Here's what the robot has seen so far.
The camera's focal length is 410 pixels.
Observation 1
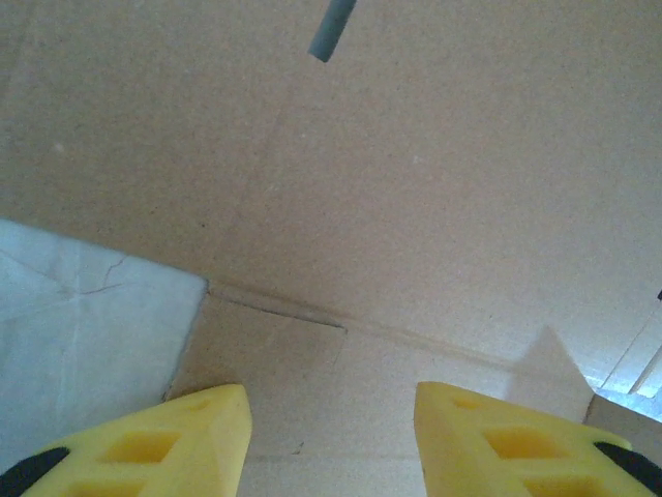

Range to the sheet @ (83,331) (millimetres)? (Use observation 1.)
76 mm

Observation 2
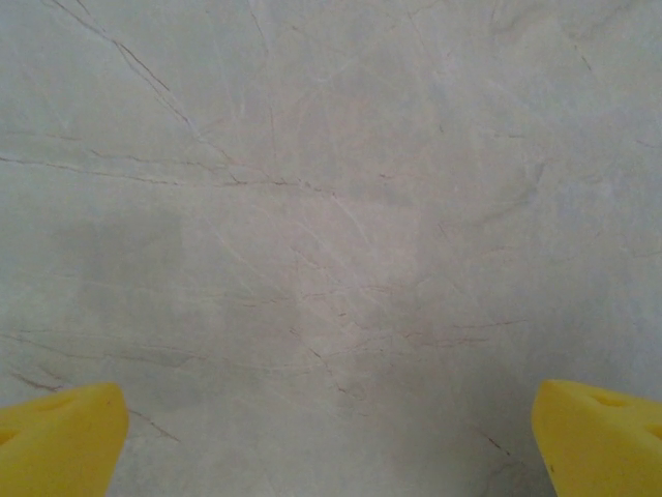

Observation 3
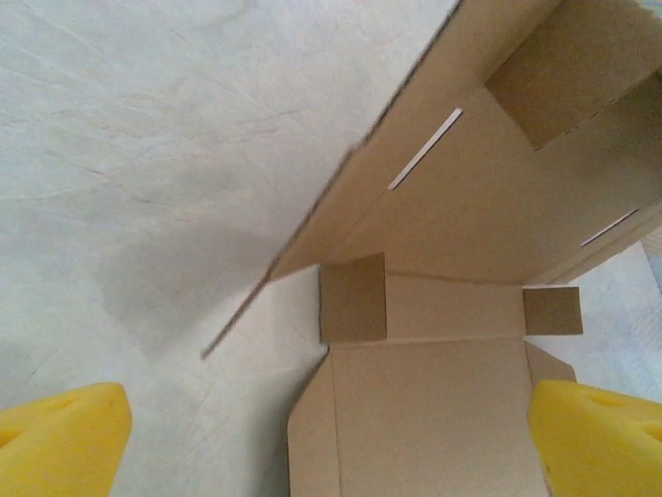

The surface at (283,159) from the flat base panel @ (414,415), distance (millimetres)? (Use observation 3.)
143 mm

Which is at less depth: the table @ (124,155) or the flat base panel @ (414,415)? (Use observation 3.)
the table

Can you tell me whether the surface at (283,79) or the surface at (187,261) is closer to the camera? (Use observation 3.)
the surface at (187,261)

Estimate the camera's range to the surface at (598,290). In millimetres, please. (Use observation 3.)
444 mm

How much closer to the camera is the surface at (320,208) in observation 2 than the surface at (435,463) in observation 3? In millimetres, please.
50 mm

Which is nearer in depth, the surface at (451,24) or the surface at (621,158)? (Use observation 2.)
the surface at (451,24)

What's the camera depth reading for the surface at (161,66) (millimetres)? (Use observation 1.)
72 mm

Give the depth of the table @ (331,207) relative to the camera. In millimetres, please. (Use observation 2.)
156 mm

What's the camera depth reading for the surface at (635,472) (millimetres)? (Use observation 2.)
64 mm

